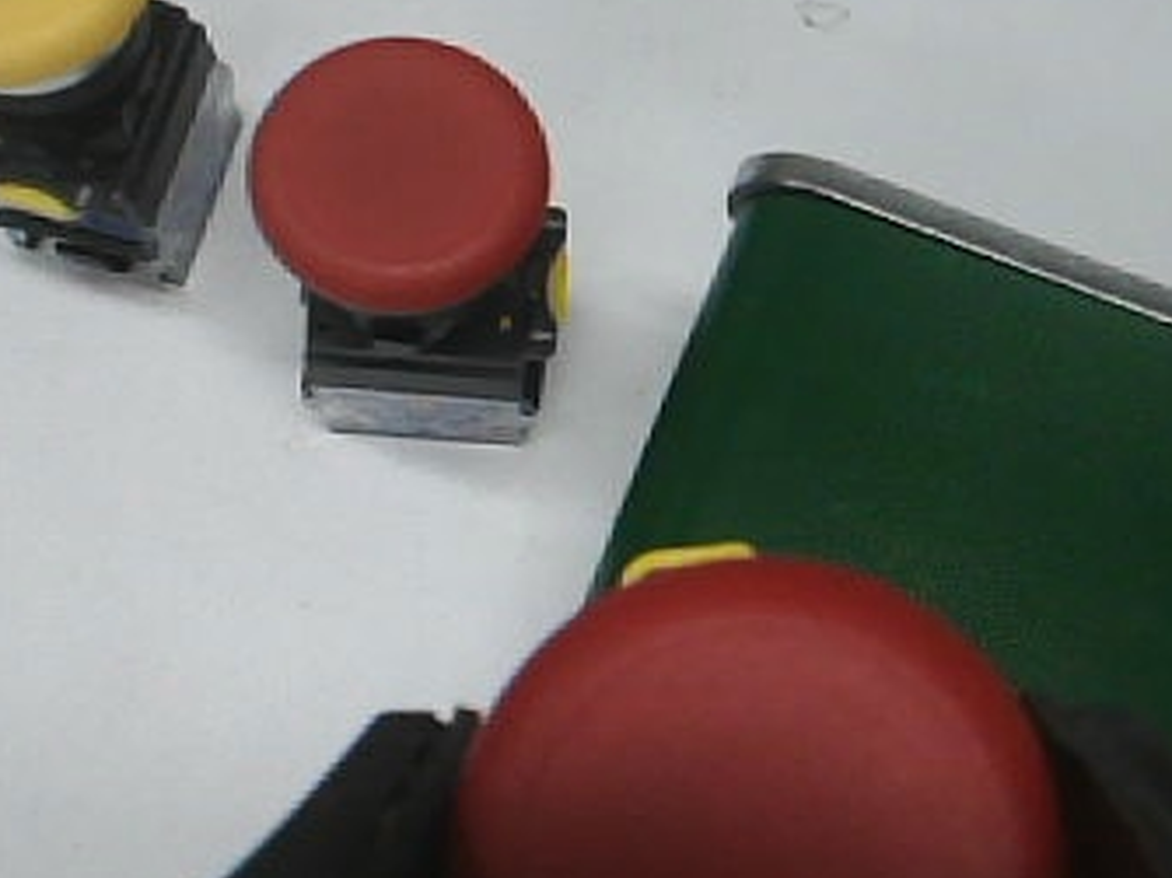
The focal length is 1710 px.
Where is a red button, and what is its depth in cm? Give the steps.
Pixel: (400, 166)
Opposite edges: (250, 176), (547, 176)
Size in the image = 547 − 250 = 297 px
Real size ≈ 3.7 cm
Depth = focal length × real size ÷ size in the image = 1710 × 3.7 ÷ 297 = 21.3 cm
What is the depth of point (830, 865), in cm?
10.4
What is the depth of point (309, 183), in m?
0.217
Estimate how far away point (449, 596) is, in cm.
27.7
